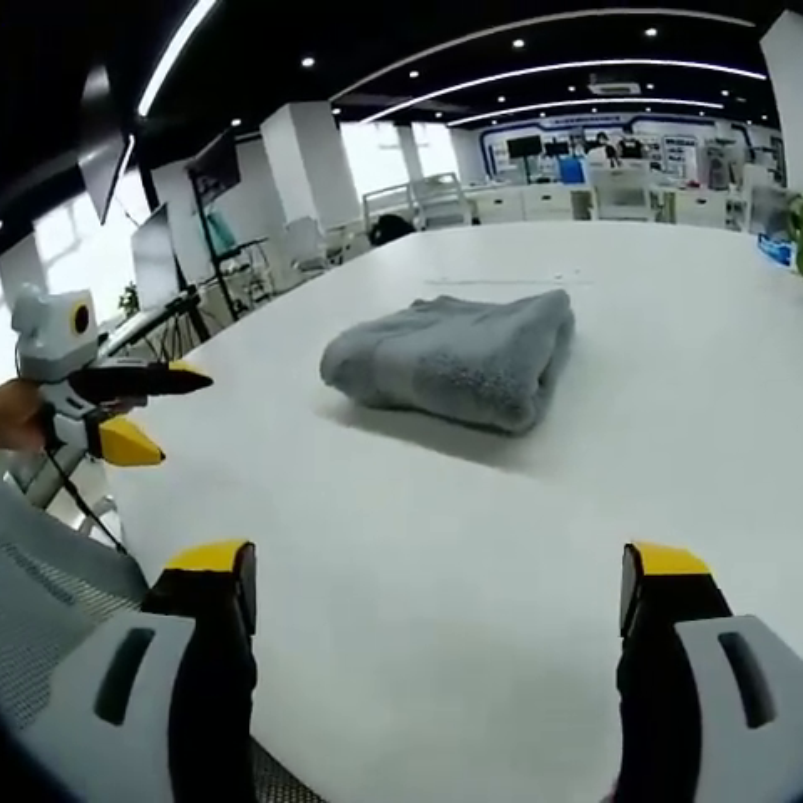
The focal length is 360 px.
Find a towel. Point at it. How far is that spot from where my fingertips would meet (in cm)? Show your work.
Where the fingertips would meet: at (457, 536), depth ~ 12.8 cm
Towel: at (454, 355), depth ~ 24.5 cm
Ahead = object depth - fingertip depth = 24.5 - 12.8 = 11.7 cm
Right of the fingertips ~ 0.7 cm
Down from the fingertips ~ -8.0 cm
Total distance = sqrt(ahead**2 + right**2 + down**2) = sqrt(11.7**2 + 0.7**2 + (-8.0)**2) = 14.2 cm
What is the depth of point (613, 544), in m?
0.15
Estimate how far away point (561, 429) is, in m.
0.24
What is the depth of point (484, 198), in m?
2.75
